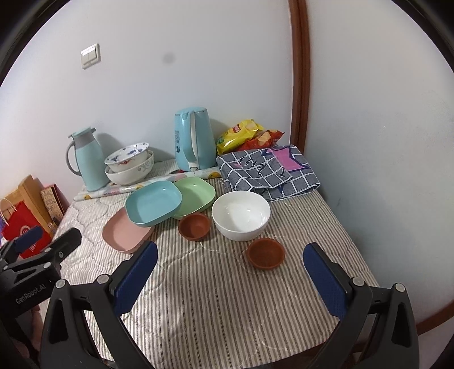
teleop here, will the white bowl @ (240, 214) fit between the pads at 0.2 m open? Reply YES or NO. YES
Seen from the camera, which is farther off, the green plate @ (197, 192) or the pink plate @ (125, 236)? green plate
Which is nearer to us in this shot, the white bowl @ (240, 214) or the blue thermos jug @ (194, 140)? white bowl
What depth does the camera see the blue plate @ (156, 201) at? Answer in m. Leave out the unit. 0.428
